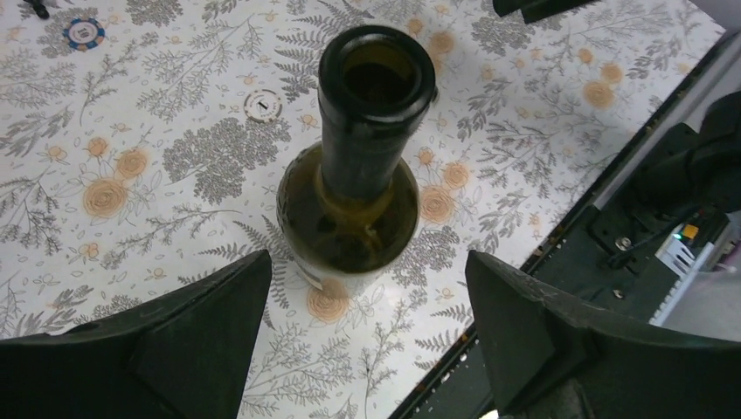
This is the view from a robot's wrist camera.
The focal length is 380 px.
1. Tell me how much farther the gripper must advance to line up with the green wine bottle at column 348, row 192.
1.2 cm
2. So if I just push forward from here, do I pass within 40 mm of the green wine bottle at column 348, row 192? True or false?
true
